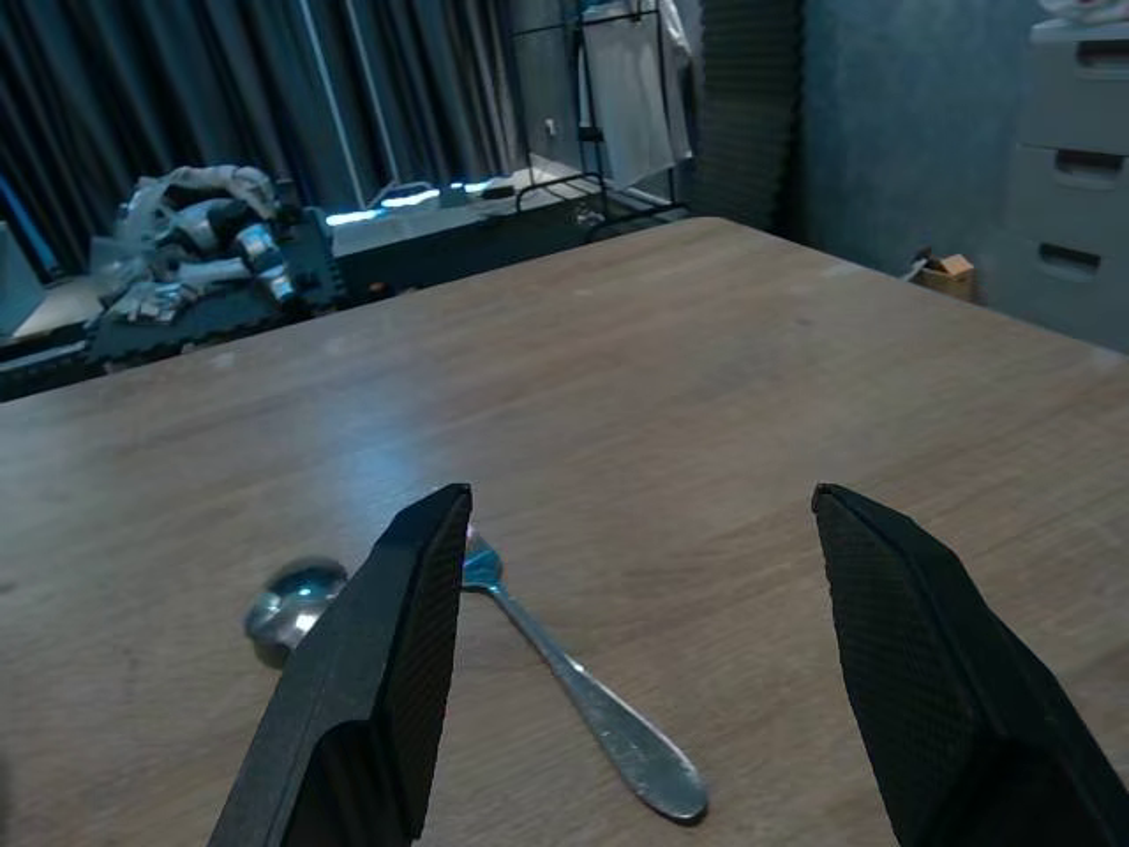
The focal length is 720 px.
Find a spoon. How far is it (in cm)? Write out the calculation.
Pixel: (300, 592)
Edges: (256, 649), (326, 557)
Size in the image = sqrt((326 - 256)^2 + (649 - 557)^2) = 116 px
True size ≈ 4.4 cm
Distance = focal length * true size / size in the image = 720 * 4.4 / 116 = 27.3 cm
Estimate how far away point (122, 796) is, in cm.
21.9
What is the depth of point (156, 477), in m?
0.397
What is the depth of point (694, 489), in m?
0.313
